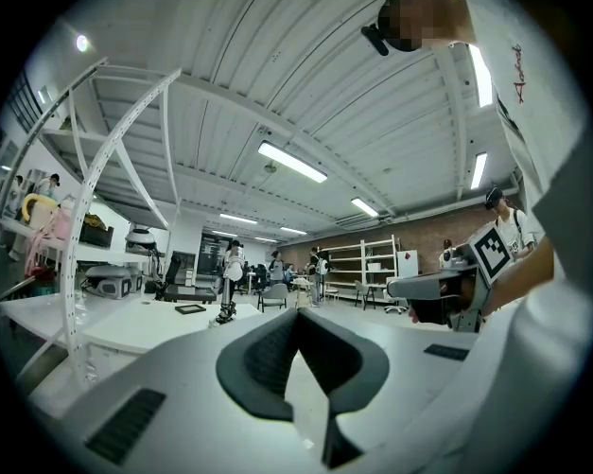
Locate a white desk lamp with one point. No white desk lamp in view
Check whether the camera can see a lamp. Yes
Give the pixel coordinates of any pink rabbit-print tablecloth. Not in view
